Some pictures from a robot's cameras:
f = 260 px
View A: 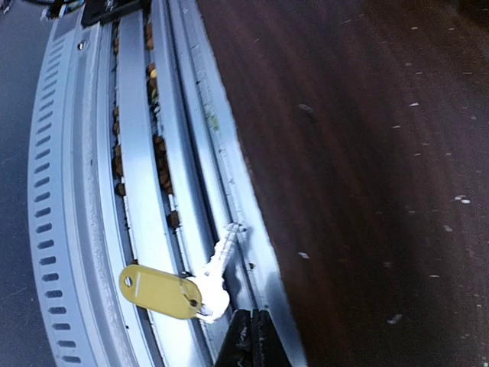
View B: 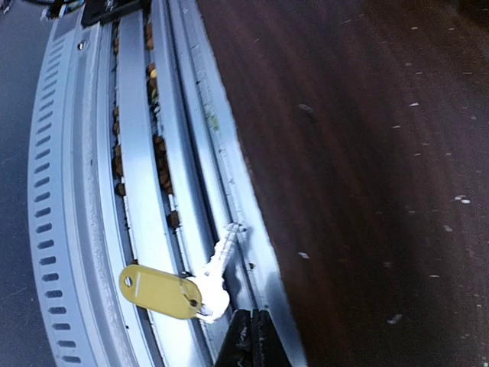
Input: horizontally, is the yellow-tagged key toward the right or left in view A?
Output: left
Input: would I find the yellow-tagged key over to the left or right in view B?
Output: left
